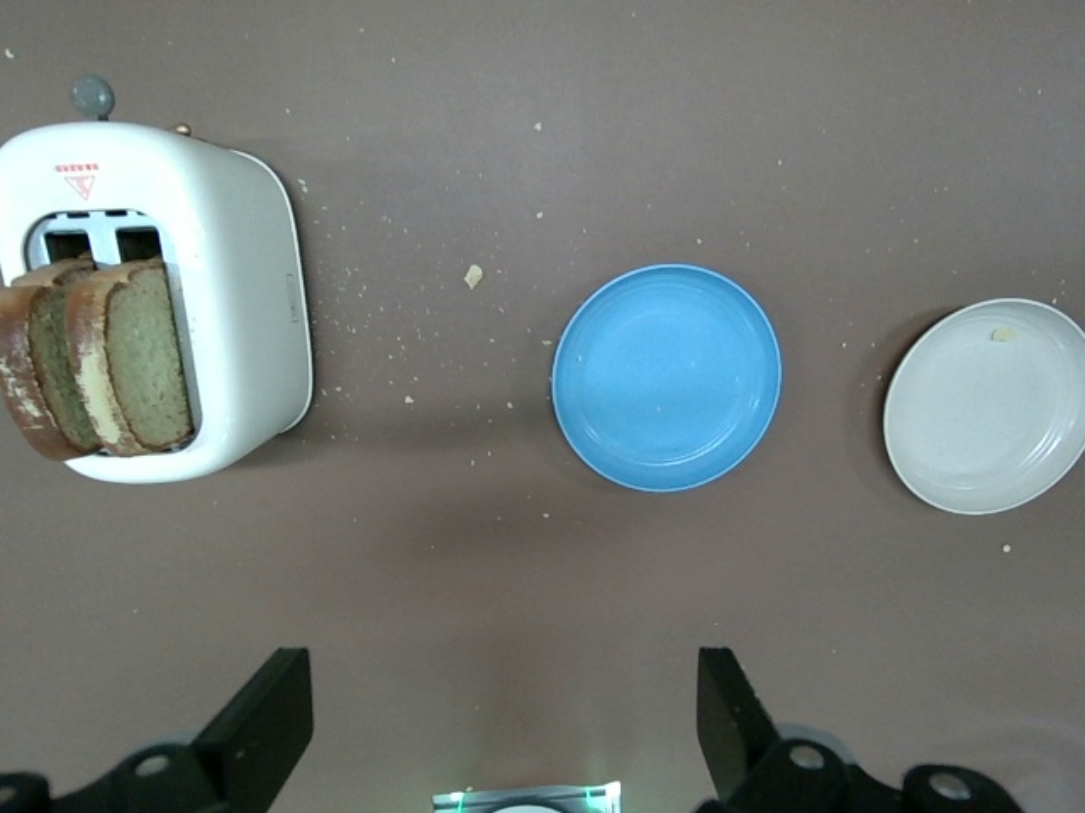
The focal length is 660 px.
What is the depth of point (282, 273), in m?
0.502
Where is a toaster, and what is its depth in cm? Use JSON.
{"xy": [114, 190], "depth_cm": 38.3}
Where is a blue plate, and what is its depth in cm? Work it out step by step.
Pixel: (668, 354)
Edges: (553, 377), (780, 377)
Span in pixels = 780 - 553 = 227 px
Physical span ≈ 19.9 cm
Distance = focal length · physical span / span in pixels = 660 · 19.9 / 227 = 57.9 cm
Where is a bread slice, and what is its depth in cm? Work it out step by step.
Pixel: (122, 331)
Edges: (110, 270), (142, 452)
Span in pixels = √((142 - 110)² + (452 - 270)²) = 185 px
Physical span ≈ 10.2 cm
Distance = focal length · physical span / span in pixels = 660 · 10.2 / 185 = 36.4 cm
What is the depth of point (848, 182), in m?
0.557
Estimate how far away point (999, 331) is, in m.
0.583
